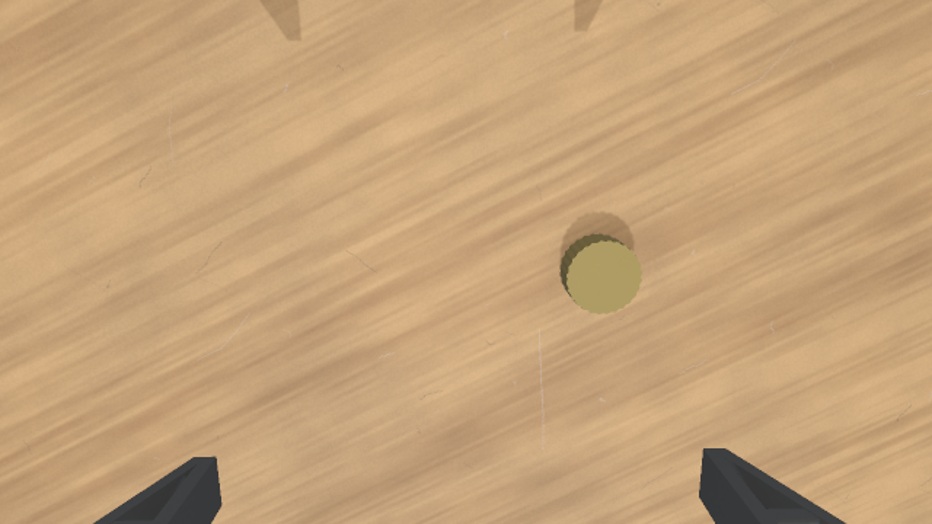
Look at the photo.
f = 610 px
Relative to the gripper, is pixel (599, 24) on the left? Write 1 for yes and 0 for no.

0

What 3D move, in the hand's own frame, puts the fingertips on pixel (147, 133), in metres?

0.102 to the left, 0.053 up, 0.115 forward

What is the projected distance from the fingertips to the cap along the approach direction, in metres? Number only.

0.110

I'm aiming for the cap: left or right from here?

right

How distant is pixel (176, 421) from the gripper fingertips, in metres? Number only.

0.165

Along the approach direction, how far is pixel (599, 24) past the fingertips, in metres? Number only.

0.120

